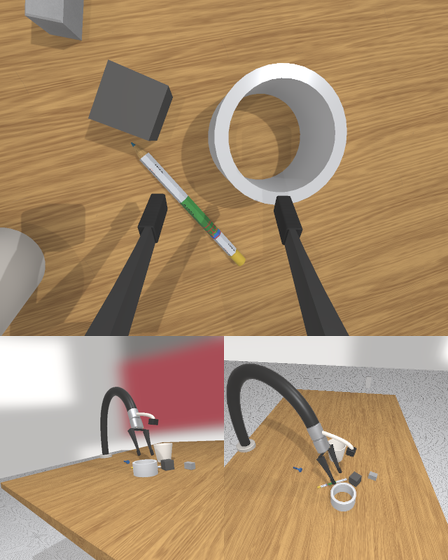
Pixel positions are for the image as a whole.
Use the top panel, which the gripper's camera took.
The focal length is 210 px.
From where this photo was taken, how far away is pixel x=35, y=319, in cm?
around 17.9 centimetres

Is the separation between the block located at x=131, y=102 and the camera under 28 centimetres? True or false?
true

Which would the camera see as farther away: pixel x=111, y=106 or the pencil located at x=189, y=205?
the pencil located at x=189, y=205

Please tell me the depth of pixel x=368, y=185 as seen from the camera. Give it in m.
around 0.214 metres

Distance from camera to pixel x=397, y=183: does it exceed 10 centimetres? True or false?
true

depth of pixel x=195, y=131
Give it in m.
around 0.180 metres

